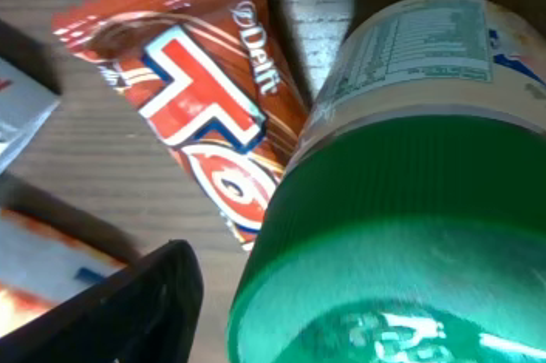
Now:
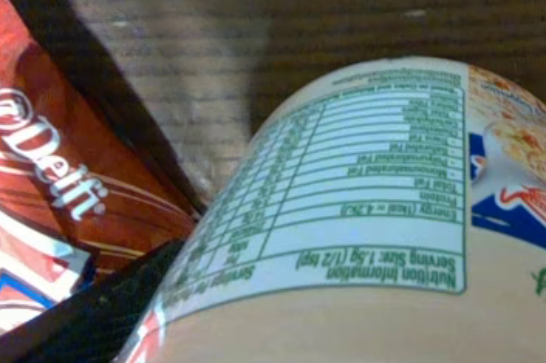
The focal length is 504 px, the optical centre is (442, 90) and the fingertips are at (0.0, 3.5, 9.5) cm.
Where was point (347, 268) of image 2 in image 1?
[435, 72]
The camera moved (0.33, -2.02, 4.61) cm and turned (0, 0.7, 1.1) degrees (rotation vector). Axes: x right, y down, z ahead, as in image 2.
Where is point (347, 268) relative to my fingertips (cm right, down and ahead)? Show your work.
Match in image 1: (435, 72)
Lens distortion: small
Without the rotation = (435, 72) rotated by (0, -0.7, -1.1) degrees = (428, 72)
Shift in y = 72 − 268 = -196 px
Pixels from centre = 72 − 90 = -18 px
Depth = (focal length × move down − pixels from centre × move ahead) ÷ shift = (504 × (-2.02) − (-18) × 4.61) ÷ (-196) = (-1018.08 − (-82.98)) ÷ (-196) = -935.1 ÷ (-196) = 4.8 cm
Right of the camera = (x − centre x) × depth ÷ focal length = (347 − 442) × 4.8 ÷ 504 = -0.9 cm
Down from the camera = (y − centre y) × depth ÷ focal length = (268 − 90) × 4.8 ÷ 504 = 1.7 cm
Offset = (right, down, depth) − fingertips = (-0.9, 1.7, 4.8) − (0.0, 3.5, 9.5) = (-0.9, -1.8, -4.7) cm
Between the fingers? no
